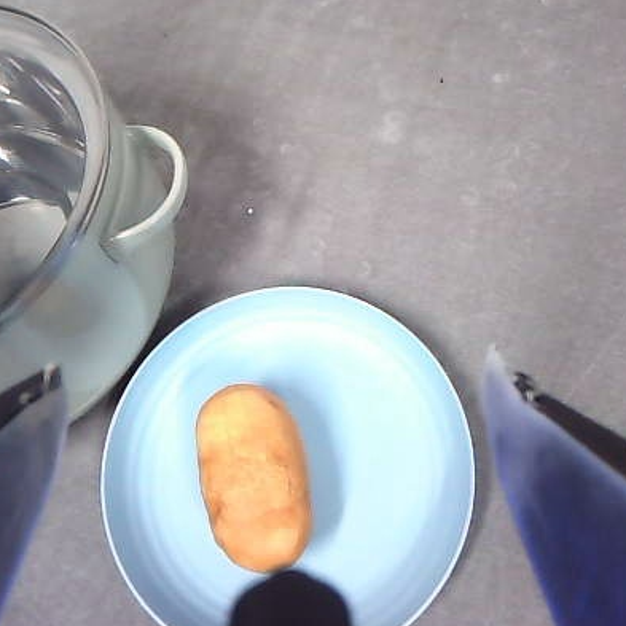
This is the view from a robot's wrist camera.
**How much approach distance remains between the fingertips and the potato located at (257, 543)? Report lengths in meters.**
0.157 meters ahead.

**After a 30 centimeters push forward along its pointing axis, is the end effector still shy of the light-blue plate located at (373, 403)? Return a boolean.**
False

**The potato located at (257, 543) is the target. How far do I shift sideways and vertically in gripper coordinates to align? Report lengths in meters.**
To center the potato located at (257, 543) on the tool axis, the gripper moves 0.010 meters to the left and 0.187 meters down.

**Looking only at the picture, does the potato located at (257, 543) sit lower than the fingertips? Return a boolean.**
True.

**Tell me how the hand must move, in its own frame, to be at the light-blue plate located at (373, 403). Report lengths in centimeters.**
It's 5.5 centimeters to the right, 16.3 centimeters down and 23.9 centimeters forward in the gripper's frame.

